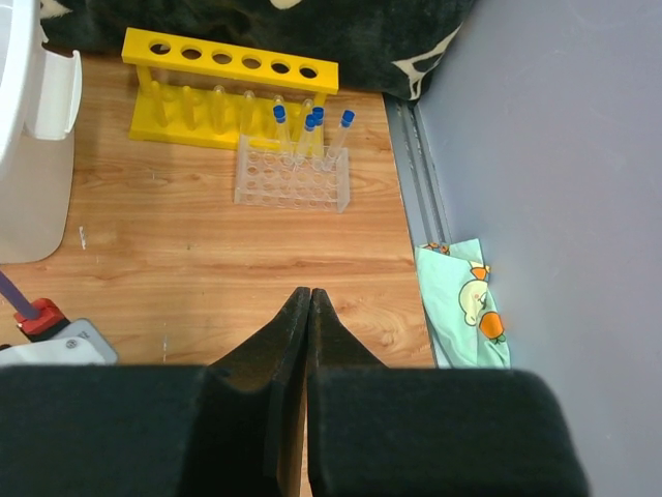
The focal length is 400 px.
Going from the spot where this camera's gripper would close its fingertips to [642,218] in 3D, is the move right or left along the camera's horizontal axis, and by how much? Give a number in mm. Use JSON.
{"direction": "right", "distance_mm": 261}

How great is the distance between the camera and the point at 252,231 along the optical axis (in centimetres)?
46.8

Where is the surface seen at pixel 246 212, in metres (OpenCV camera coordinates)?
(-0.096, -0.039, 0.475)

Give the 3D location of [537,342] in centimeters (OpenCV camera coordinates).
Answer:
(23.0, 10.6, 43.8)

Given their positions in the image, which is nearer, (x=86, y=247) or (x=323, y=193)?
(x=86, y=247)

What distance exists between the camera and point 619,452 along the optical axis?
13.88 inches

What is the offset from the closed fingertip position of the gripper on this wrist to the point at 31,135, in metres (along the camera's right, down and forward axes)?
(-0.212, -0.101, 0.144)

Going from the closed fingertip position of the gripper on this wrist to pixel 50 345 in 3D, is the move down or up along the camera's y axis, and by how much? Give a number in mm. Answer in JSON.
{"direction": "down", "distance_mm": 42}

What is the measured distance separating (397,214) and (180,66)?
305 mm

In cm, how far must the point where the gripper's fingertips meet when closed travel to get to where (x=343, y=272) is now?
33.0

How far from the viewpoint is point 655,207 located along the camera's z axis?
31.2 centimetres

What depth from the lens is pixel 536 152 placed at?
42.5cm

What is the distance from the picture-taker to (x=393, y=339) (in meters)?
0.46

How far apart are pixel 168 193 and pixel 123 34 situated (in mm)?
190

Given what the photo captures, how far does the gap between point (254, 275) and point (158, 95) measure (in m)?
0.23

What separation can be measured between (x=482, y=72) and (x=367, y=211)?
0.23m

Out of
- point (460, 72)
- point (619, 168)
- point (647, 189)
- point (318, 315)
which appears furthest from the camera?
point (460, 72)

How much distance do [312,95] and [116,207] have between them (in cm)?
26.1

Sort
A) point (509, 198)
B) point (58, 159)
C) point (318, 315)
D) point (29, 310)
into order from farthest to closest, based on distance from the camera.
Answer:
point (509, 198)
point (58, 159)
point (29, 310)
point (318, 315)

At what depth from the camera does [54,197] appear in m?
0.38

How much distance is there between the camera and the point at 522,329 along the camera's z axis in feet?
1.51

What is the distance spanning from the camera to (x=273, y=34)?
459mm

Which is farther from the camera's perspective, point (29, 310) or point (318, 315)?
point (29, 310)

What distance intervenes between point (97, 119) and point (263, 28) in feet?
0.73

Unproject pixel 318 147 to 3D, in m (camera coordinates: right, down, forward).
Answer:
(-0.012, -0.122, 0.499)

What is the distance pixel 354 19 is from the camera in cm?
45.7

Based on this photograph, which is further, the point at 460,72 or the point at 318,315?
the point at 460,72
